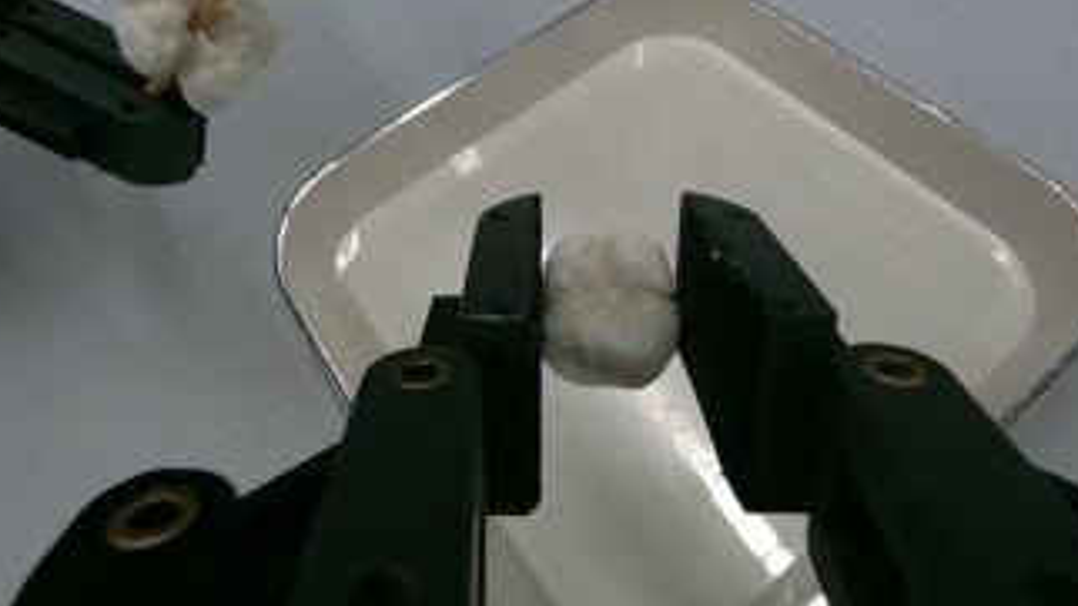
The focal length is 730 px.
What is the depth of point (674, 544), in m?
0.14
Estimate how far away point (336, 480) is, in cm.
5.5
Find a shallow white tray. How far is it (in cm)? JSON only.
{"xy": [674, 95], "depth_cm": 21.4}
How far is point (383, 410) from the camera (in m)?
0.06
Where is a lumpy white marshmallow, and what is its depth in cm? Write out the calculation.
Location: (610, 286)
Endpoints: (609, 382), (614, 232)
Apparent size = sqrt((614 - 609)^2 + (382 - 232)^2) = 150 px
Real size ≈ 1.9 cm
Depth = focal length * real size / apparent size = 730 * 1.9 / 150 = 9.2 cm
